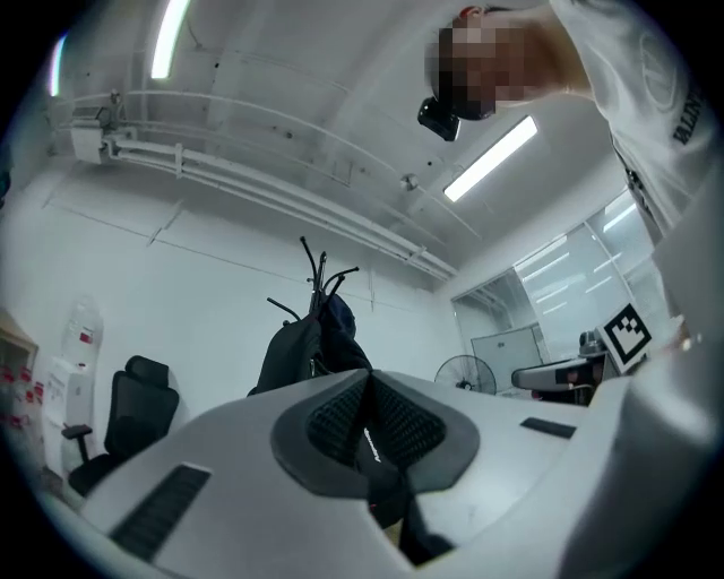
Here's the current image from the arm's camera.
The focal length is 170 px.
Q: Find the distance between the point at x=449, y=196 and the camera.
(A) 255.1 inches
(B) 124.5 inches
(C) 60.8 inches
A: C
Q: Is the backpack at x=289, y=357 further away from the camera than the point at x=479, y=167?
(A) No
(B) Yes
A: A
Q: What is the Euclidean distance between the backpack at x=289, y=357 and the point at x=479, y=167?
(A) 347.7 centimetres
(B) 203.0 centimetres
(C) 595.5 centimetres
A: B
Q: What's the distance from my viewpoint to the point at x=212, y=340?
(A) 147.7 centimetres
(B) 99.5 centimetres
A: B
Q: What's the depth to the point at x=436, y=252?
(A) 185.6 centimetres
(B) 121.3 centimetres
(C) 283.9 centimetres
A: C
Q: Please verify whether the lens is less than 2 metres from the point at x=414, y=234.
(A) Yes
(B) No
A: B
